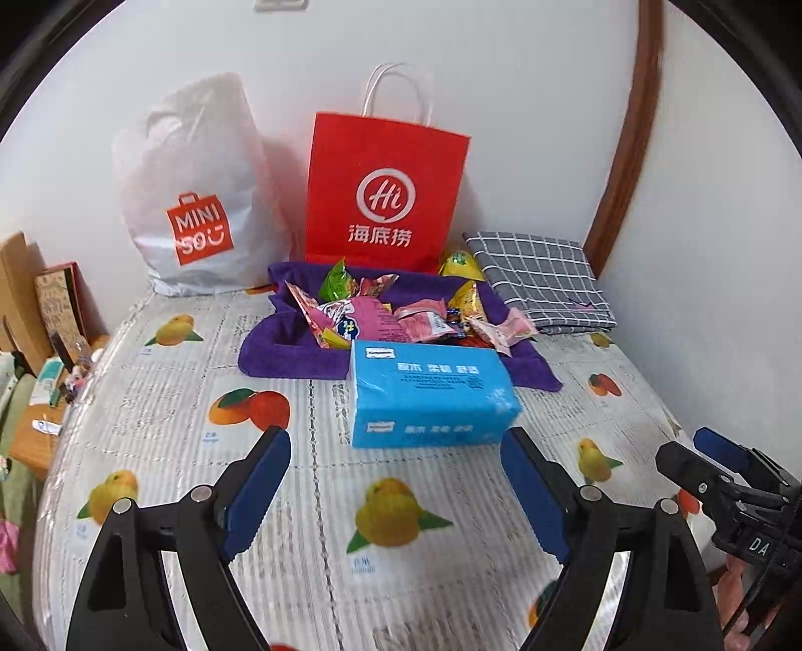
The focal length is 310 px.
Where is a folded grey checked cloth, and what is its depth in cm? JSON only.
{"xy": [542, 275], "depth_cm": 56.8}
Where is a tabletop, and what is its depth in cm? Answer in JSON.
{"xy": [164, 400], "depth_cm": 25.2}
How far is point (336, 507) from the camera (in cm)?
21.8
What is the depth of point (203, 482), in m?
0.20
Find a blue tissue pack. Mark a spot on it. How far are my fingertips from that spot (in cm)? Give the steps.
Where the fingertips would meet: at (395, 428), depth ≈ 13.1 cm
Blue tissue pack: at (431, 395), depth ≈ 25.5 cm
Forward = object depth − fingertip depth = 25.5 − 13.1 = 12.4 cm
Right of the fingertips ≈ 3.0 cm
Down from the fingertips ≈ 0.5 cm
Distance = √(forward² + right² + down²) = √(12.4² + 3.0² + 0.5²) = 12.8 cm
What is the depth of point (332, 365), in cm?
31.5
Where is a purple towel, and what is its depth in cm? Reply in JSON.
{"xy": [280, 351], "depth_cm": 29.9}
